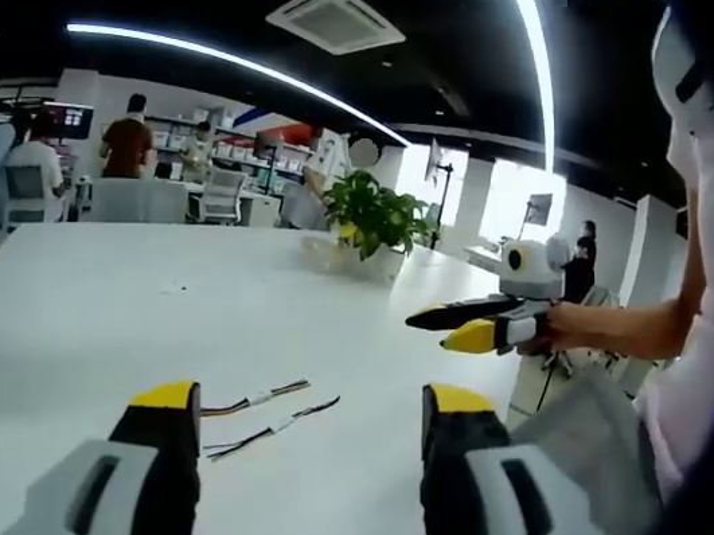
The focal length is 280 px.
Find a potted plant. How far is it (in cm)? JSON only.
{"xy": [379, 222], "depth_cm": 82.3}
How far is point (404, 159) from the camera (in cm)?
605.2
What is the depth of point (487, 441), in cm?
6.1
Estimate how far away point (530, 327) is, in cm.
21.3
